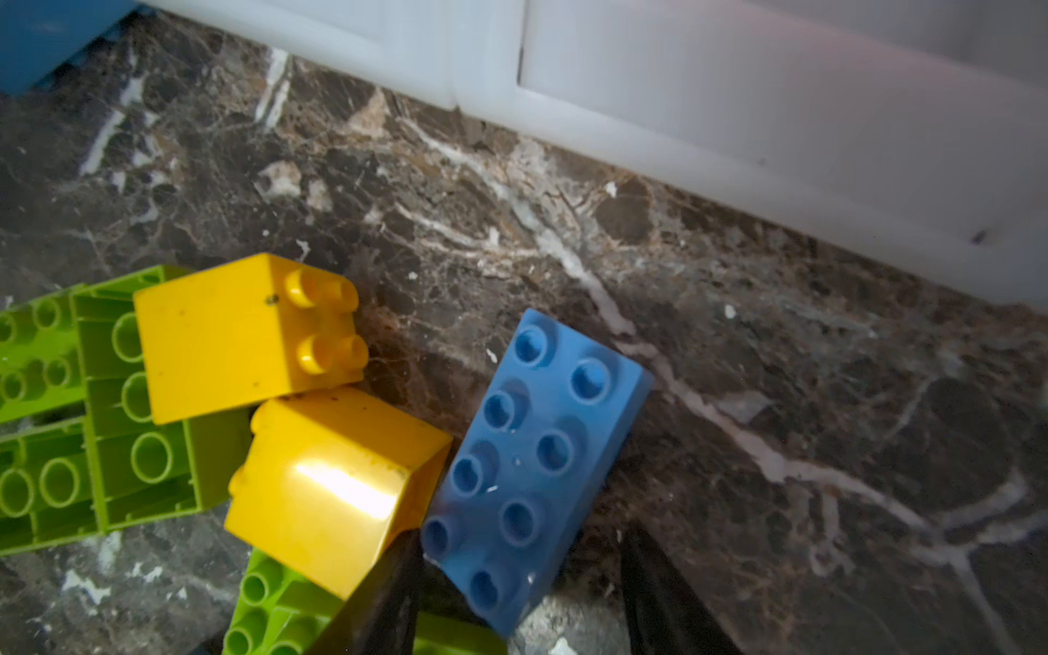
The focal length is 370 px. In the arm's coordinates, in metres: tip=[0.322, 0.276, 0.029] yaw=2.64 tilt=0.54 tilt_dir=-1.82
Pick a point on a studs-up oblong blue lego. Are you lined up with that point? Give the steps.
Studs-up oblong blue lego: at (533, 453)
Going straight down, the gripper lands at: (515, 549)
Error right in the image ≈ 0.005 m
Error up in the image ≈ 0.024 m
Image right, in the arm's axes = (cos(yaw), sin(yaw)) = (cos(2.64), sin(2.64)) = (-0.877, 0.481)
Image up, in the arm's axes = (-sin(yaw), cos(yaw)) = (-0.481, -0.877)
Move = error right × image right + error up × image up = 0.005 × (-0.877, 0.481) + 0.024 × (-0.481, -0.877) = (-0.016, -0.019) m
New position = tip + move = (0.322, 0.276) + (-0.016, -0.019) = (0.306, 0.257) m
Length of the move = √((-0.016)² + (-0.019)²) = 0.025 m
Lined up (within 0.02 m)? 0.025 ≥ 0.02, so no
